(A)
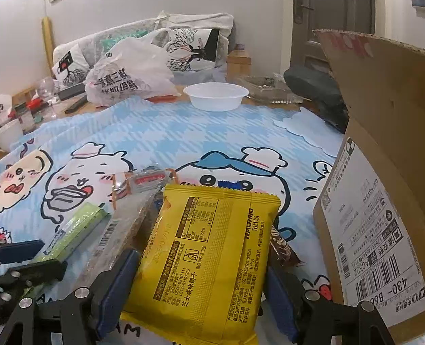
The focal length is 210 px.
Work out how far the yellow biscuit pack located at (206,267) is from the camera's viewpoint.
9.8 cm
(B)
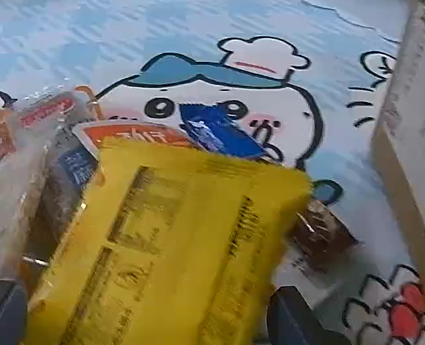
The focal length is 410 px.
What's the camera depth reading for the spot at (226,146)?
19.8 cm
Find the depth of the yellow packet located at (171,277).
11.2 cm
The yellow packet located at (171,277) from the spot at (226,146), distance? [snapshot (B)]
9.7 cm
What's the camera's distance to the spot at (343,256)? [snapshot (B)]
16.5 cm
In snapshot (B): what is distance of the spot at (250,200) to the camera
12.4 cm
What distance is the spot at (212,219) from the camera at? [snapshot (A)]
11.6 cm
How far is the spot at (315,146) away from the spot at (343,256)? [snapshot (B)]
7.3 cm
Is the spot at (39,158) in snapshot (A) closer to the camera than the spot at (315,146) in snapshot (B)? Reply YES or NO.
NO
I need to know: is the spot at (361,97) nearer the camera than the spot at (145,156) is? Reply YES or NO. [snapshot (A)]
YES
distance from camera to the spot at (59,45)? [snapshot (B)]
30.2 cm
